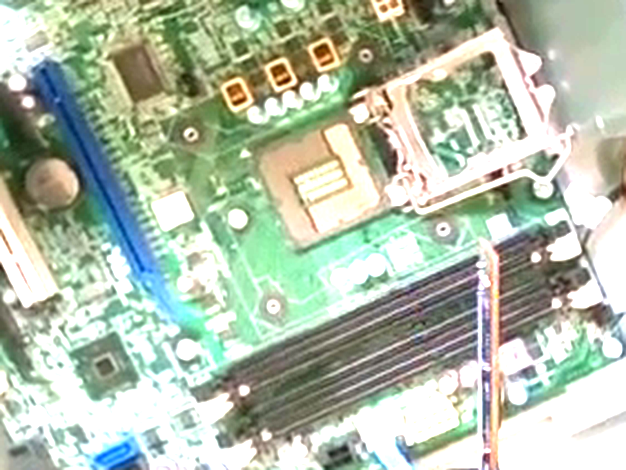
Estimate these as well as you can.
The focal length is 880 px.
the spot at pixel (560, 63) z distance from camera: 29.6cm.
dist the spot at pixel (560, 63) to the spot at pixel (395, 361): 13.4cm.
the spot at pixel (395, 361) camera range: 35.2cm.
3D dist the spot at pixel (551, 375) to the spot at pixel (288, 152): 14.0cm.
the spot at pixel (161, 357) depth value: 36.6cm.
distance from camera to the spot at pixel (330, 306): 35.8cm.
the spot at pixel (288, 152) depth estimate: 35.2cm.
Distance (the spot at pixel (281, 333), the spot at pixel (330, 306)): 2.3cm.
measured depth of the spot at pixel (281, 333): 36.1cm.
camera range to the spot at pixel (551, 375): 35.4cm.
